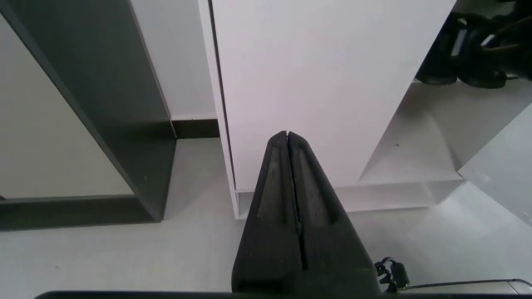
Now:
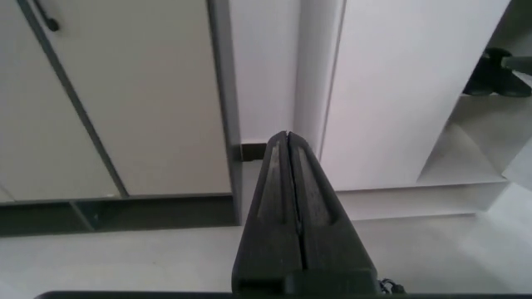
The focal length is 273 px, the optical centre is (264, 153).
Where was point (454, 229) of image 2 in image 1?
[401, 225]
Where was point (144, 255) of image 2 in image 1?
[45, 258]
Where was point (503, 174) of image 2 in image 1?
[459, 171]
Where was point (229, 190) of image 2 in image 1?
[131, 192]
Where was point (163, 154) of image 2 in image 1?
[22, 159]
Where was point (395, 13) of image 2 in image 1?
out of view
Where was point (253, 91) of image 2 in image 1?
[172, 60]
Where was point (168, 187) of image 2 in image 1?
[51, 190]
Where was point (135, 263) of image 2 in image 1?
[33, 269]
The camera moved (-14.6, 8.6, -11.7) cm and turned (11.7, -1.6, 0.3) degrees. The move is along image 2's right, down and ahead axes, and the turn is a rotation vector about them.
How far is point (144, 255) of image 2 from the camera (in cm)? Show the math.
In image 1: (45, 258)
Lens distortion: small
With the camera's turn undone = (45, 258) rotated by (-11.7, 1.6, -0.3) degrees = (35, 326)
Disparity in x = 35 - 144 = -109 px
Pixels from centre = 35 - 264 = -229 px
Depth = (focal length * move right - pixels from centre * move ahead) / disparity = (273 * (-14.6) - (-229) * (-11.7)) / (-109) = (-3985.8 - 2679.3) / (-109) = -6665.1 / (-109) = 61.1 cm
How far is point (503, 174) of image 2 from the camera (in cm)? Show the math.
In image 1: (459, 171)
Lens distortion: small
With the camera's turn undone = (459, 171) rotated by (-11.7, 1.6, -0.3) degrees = (478, 228)
Disparity in y = 228 - 174 = 54 px
Pixels from centre = 228 - 153 = 75 px
Depth = (focal length * move down - pixels from centre * move ahead) / disparity = (273 * 8.6 - 75 * (-11.7)) / 54 = (2347.8 - (-877.5)) / 54 = 3225.3 / 54 = 59.7 cm
